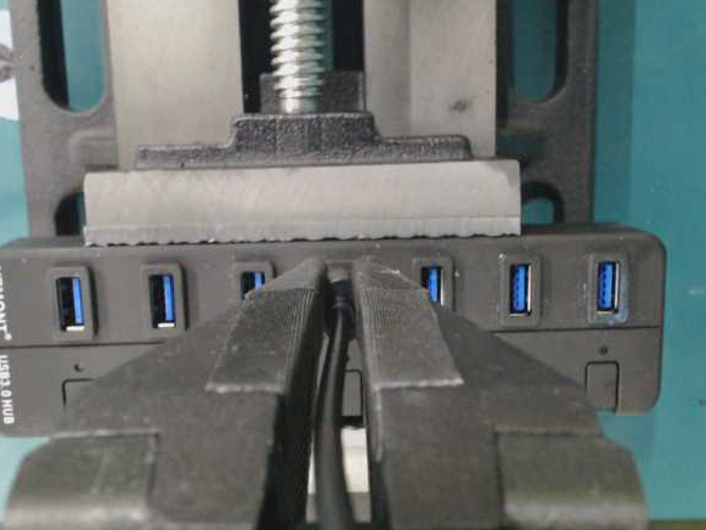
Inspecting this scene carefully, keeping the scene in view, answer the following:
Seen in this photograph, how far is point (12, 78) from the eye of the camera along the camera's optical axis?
0.228 metres

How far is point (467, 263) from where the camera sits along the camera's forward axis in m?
0.184

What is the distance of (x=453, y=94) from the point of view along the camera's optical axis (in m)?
0.202

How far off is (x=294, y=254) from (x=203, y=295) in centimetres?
2.3

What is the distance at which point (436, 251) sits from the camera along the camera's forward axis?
0.602ft

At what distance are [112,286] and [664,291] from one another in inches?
5.08

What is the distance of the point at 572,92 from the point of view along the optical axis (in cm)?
22.1

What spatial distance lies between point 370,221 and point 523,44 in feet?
0.279

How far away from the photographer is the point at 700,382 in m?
0.247

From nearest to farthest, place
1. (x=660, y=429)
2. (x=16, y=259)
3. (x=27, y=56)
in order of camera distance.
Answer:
1. (x=16, y=259)
2. (x=27, y=56)
3. (x=660, y=429)

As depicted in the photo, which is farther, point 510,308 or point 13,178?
point 13,178

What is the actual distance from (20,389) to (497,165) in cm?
12.3

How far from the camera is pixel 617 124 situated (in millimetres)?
233

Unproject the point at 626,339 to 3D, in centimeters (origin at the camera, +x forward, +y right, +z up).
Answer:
(18.8, 6.5, -1.8)

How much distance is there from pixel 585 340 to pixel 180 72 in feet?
0.395

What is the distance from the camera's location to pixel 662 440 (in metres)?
0.250

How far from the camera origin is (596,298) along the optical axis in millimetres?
186

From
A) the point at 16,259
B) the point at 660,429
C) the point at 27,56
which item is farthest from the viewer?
the point at 660,429

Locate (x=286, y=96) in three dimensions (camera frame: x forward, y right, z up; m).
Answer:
(0.188, -0.016, 0.040)

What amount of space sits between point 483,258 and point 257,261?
0.172 feet

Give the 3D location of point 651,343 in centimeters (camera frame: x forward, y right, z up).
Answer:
(18.8, 7.2, -1.9)

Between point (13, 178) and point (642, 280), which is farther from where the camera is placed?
point (13, 178)
